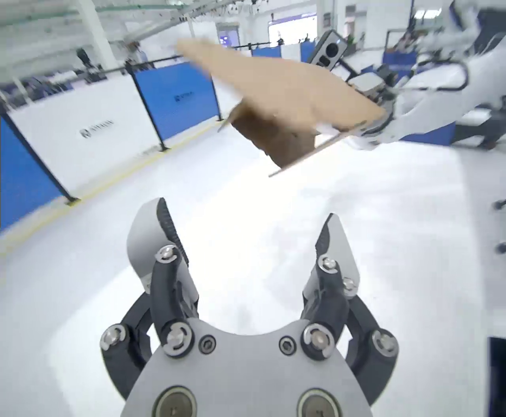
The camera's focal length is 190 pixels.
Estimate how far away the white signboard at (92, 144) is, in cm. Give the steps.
Actual size ≈ 92.1 cm
Edges: (69, 91), (105, 174)
Size in pixels = √((105 - 69)² + (174 - 91)²) = 90 px
Distance from the camera = focal length · actual size / size in pixels = 190 · 92.1 / 90 = 194.4 cm
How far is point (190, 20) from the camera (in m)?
4.383
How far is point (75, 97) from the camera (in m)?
1.857
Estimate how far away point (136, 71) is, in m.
2.401
